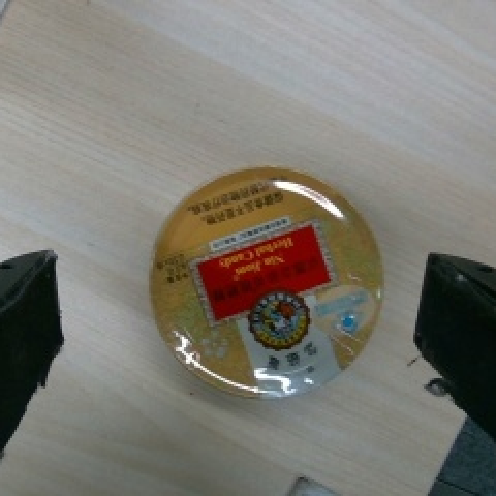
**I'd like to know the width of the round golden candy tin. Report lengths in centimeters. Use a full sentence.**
The true width of the round golden candy tin is 6.9 cm.

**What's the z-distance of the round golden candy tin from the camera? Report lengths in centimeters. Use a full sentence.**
The range from the camera to the round golden candy tin is 13.5 cm.

